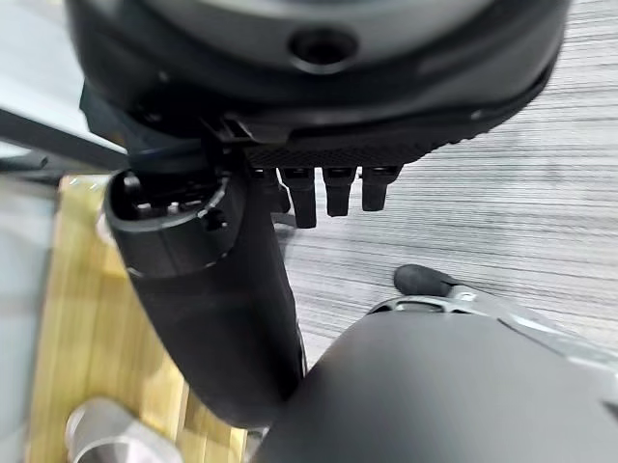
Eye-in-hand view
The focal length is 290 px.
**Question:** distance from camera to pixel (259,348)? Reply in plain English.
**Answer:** The range from the camera to pixel (259,348) is 8.0 centimetres.

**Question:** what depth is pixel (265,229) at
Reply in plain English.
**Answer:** The photo places pixel (265,229) at a depth of 7.1 centimetres.

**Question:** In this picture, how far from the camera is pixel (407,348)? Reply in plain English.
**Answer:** The camera is separated from pixel (407,348) by 9.8 centimetres.

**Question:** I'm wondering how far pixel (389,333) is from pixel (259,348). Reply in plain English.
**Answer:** The segment joining pixel (259,348) and pixel (389,333) has a length of 5.2 centimetres.

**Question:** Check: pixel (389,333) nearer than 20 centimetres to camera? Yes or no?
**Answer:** Yes

